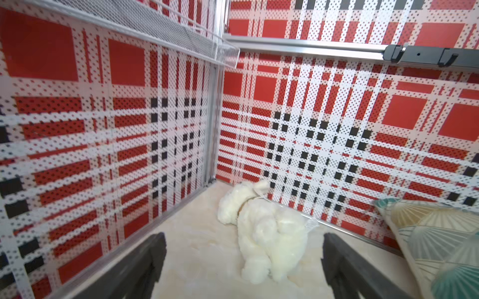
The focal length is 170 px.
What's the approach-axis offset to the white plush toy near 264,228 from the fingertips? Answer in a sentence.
The gripper's remaining advance to be level with the white plush toy near 264,228 is 14.7 cm.
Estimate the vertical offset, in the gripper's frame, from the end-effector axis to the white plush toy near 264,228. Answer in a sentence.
For the arm to point straight at the white plush toy near 264,228, its up/down shift in the tool frame is 16.9 cm down.
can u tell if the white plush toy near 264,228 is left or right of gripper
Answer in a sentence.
To line up with the white plush toy near 264,228, the gripper must shift right.
